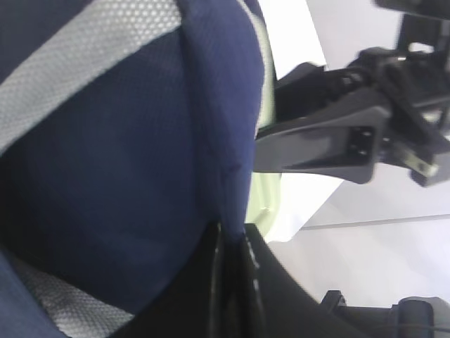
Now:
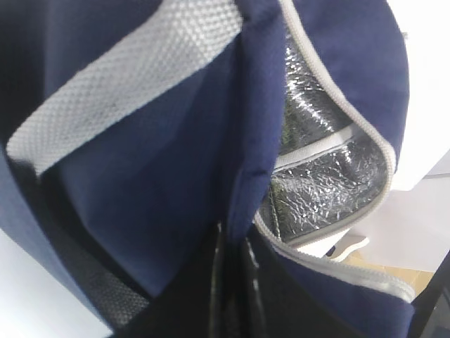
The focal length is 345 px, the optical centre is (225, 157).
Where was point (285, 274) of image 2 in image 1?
on the gripper
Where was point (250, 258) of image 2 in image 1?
on the gripper
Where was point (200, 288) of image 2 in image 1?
on the gripper
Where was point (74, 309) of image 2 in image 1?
out of view
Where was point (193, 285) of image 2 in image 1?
on the gripper
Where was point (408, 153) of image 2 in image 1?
[287, 207]
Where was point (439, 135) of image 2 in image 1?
[313, 192]
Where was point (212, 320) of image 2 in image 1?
on the gripper
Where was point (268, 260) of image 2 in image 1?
on the gripper
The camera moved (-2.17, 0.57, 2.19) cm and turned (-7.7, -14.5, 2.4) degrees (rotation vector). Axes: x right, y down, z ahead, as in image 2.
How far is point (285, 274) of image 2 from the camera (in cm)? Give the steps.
Match in image 1: it moves with the camera, so can't triangulate
Depth by eye ≈ 8.4 cm
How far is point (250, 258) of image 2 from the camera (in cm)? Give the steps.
Match in image 1: it moves with the camera, so can't triangulate
Depth by eye ≈ 9.1 cm
